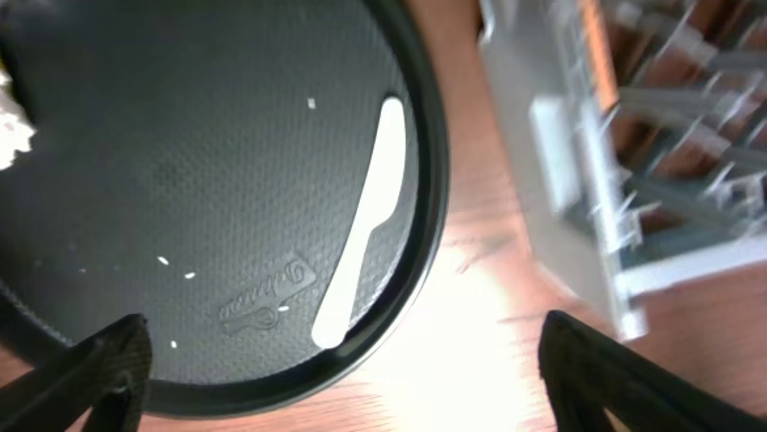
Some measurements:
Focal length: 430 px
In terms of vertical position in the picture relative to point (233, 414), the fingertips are further up.
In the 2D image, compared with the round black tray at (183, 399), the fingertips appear higher.
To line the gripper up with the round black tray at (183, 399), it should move 124 mm to the left and 205 mm down.
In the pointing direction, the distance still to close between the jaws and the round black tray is 156 mm.
